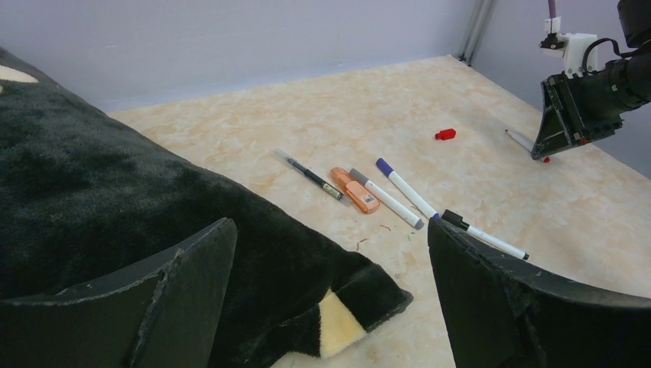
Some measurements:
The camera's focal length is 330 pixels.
- With a gradient filter shading the upper part of the frame, which of the red cap seen at x=446, y=134 or the white marker seen at x=398, y=208 receives heavier shading?
- the red cap
- If this photo were turned upside down, which would then appear higher in it: the red cap seen at x=446, y=134 or the white marker seen at x=398, y=208?
- the white marker
- To bring the white marker seen at x=398, y=208 and the gripper together by moving only the white marker seen at x=398, y=208, which way should it go in the camera view: left or right?
- left
- Would pulling the red cap seen at x=446, y=134 to the right bring it closer to the centre of the photo?
- no
